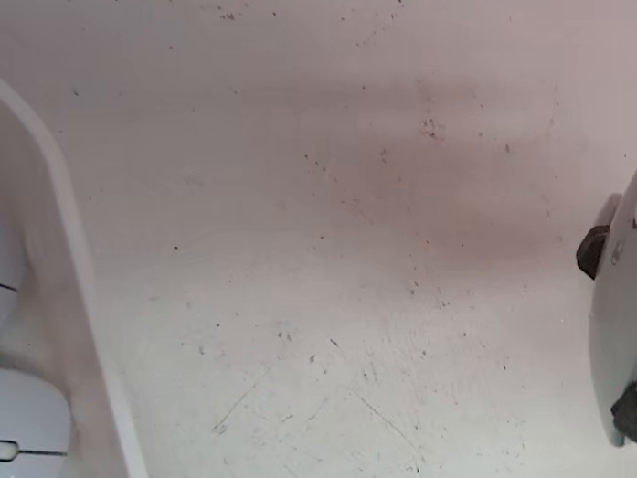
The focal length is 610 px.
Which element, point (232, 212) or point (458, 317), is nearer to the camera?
point (232, 212)

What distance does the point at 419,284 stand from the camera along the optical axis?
387mm

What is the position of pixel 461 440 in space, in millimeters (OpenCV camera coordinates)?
(86, 117, 367)

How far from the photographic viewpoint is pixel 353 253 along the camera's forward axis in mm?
375

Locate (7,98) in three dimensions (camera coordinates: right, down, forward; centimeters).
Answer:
(-9.7, -4.2, 26.1)

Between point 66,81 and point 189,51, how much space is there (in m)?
0.059

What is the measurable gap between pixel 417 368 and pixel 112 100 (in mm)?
198

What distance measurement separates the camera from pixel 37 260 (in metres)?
0.295

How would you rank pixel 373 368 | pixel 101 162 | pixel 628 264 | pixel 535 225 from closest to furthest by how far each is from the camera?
1. pixel 628 264
2. pixel 101 162
3. pixel 373 368
4. pixel 535 225

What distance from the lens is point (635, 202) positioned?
17.5 centimetres

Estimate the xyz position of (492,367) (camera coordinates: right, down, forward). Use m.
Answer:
(0.112, 0.080, 0.392)

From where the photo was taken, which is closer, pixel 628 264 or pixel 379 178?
pixel 628 264

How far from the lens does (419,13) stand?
0.451m

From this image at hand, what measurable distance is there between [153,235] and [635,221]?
23.1cm

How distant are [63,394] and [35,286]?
1.66 inches

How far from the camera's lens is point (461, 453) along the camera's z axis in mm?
365

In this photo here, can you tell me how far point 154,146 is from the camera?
1.139 ft

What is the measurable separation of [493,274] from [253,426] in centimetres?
18.5

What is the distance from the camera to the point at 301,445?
0.330 metres

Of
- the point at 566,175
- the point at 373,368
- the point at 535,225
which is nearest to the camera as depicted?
the point at 373,368

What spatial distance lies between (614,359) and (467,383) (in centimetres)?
21.5

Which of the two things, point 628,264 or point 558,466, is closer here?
point 628,264

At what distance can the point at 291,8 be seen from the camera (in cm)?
40.5
